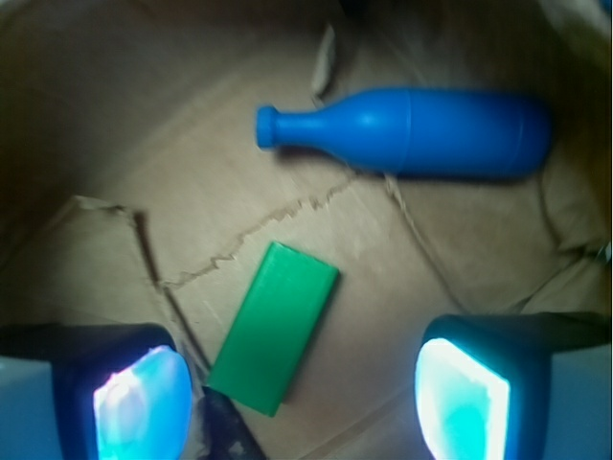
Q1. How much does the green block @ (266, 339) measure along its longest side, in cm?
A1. 6.1 centimetres.

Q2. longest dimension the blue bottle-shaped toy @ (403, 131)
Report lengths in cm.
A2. 11.1 centimetres.

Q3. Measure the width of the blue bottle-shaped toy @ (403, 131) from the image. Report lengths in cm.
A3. 3.3 centimetres.

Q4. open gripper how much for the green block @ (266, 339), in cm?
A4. 2.8 centimetres.

